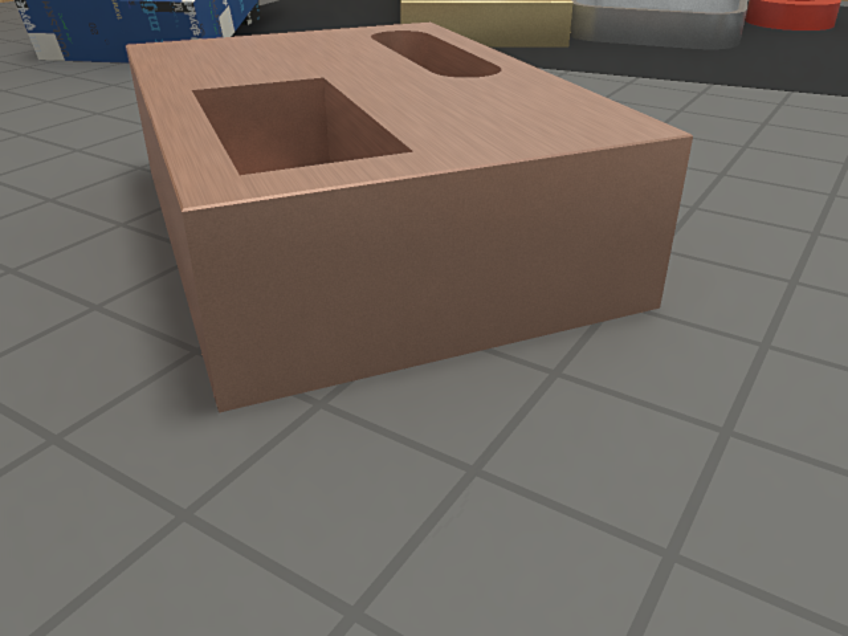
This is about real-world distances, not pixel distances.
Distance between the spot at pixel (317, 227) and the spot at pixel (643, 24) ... 18 inches
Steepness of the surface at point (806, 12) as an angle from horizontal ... 89°
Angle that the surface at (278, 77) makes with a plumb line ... 88°
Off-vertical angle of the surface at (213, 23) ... 0°
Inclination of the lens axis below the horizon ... 31°
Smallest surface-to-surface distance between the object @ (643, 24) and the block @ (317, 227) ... 10 inches
